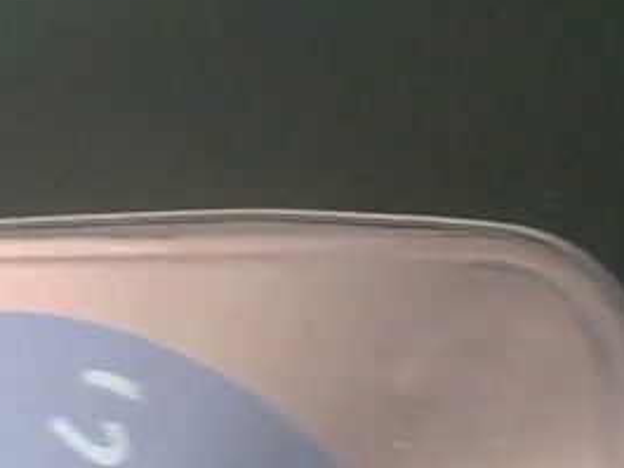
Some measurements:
Distance of pixel column 352, row 384 from the lens?
Answer:
Approximately 12.9cm.
What's the camera's distance to pixel column 307, row 257?
Answer:
Approximately 13.1cm.
Can you measure pixel column 389, row 382 to pixel column 95, row 351?
Answer:
Approximately 4.3cm.
